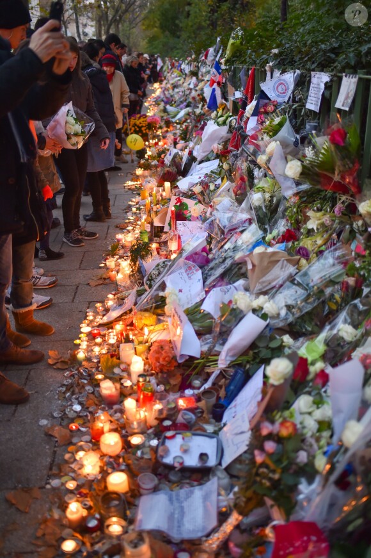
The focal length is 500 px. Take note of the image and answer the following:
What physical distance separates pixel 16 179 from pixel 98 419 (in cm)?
142

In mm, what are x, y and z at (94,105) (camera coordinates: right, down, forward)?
(-982, -1868, 5398)

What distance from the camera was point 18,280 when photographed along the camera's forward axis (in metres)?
3.51

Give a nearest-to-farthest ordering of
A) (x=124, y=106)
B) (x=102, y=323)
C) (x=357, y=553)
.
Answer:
(x=357, y=553) → (x=102, y=323) → (x=124, y=106)

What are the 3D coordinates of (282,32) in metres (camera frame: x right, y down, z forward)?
(1.09, -2.76, 5.62)

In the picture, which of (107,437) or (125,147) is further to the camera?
(125,147)

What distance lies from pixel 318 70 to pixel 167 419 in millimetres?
2748

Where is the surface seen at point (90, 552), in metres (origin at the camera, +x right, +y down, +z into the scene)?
(-0.39, 1.13, 2.08)

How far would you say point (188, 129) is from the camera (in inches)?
344

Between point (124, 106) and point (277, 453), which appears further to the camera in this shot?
point (124, 106)

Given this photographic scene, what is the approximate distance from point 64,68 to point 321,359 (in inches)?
79.2

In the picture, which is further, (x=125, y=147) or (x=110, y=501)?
(x=125, y=147)

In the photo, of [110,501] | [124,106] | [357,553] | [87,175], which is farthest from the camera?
[124,106]

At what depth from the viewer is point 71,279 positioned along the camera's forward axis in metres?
4.74

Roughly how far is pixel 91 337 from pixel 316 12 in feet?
11.8

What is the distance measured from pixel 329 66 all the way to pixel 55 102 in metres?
2.00

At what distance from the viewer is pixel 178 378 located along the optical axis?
3035 mm

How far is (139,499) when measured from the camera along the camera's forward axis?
232 centimetres

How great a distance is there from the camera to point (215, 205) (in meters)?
4.50

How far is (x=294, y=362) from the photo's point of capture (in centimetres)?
212

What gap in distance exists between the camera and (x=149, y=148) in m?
9.34

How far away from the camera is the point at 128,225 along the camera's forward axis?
20.1ft

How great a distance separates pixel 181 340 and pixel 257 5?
11064 mm
